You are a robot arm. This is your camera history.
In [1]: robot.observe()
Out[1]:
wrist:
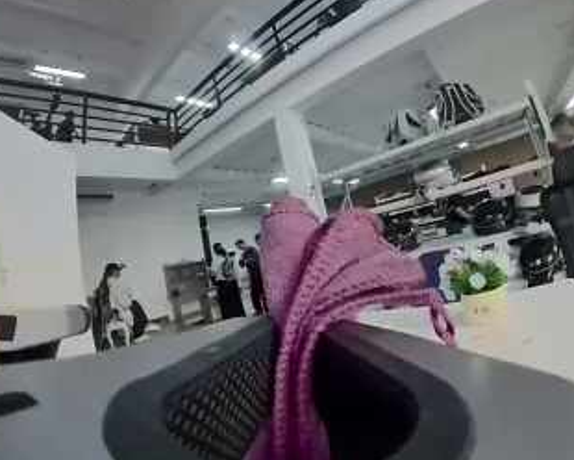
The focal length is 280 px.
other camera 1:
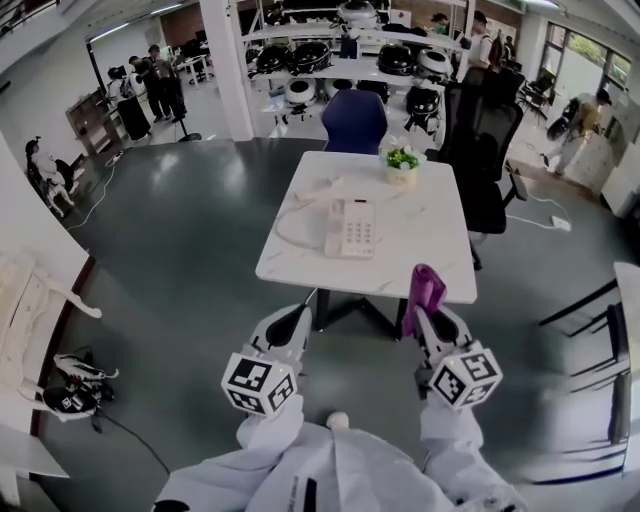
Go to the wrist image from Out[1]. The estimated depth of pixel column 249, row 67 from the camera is 10.2 feet.
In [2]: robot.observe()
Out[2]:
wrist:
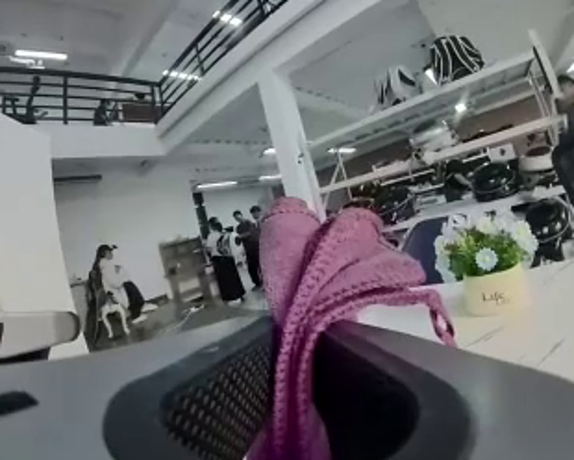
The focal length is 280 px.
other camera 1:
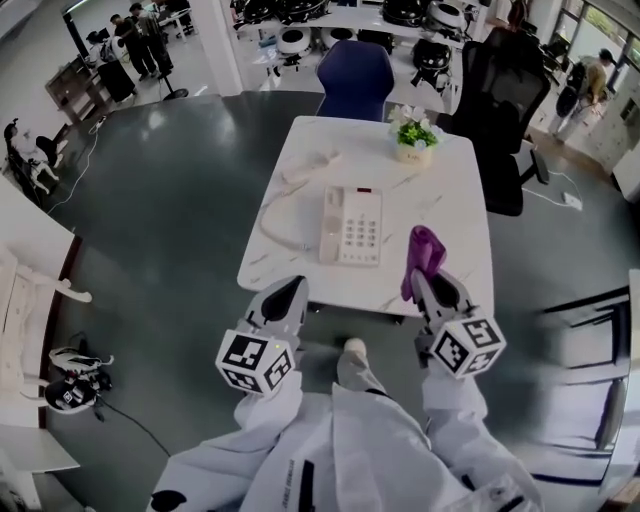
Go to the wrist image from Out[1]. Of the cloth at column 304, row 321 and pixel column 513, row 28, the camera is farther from pixel column 513, row 28.
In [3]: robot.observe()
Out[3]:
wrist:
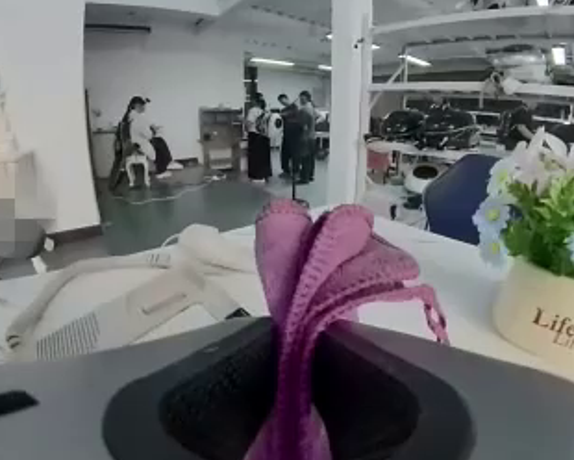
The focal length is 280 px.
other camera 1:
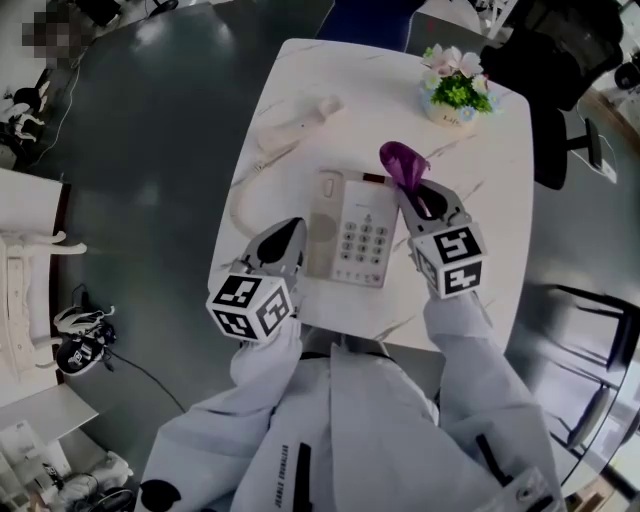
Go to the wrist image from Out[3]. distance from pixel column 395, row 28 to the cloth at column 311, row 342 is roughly 7.0 feet
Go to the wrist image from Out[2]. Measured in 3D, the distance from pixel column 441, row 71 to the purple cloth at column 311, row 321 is 6.8 feet.
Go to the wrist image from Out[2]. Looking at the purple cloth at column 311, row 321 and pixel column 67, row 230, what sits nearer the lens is the purple cloth at column 311, row 321.
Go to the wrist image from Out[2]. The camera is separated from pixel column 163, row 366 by 0.2 feet.
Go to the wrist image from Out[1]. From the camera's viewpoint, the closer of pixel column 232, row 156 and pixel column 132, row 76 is pixel column 232, row 156.
